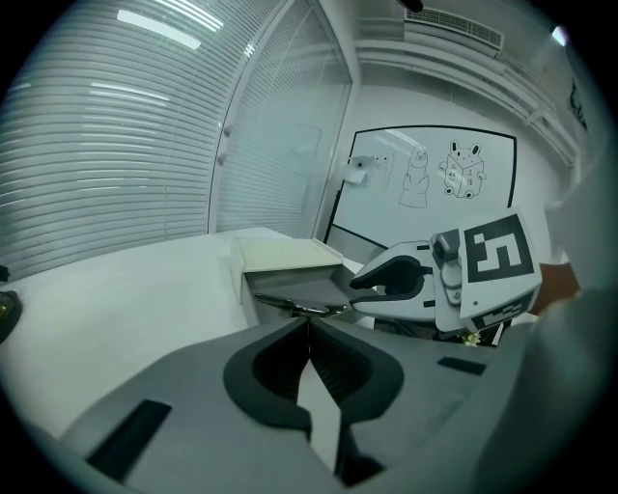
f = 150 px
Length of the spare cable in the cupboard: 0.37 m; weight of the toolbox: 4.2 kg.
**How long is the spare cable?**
The spare cable is 0.37 m long.

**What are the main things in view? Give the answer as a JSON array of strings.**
["whiteboard", "window blinds", "table", "open box or drawer", "robot grippers", "black and white marker", "air vent"]

**Find the depth of the point located at (290, 286). [centimeters] Roughly is fine.**
31

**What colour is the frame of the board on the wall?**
Black

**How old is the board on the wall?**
Can't tell from the photo

**Depth reading at point (289, 229) in centimeters? Roughly is fine.**
108

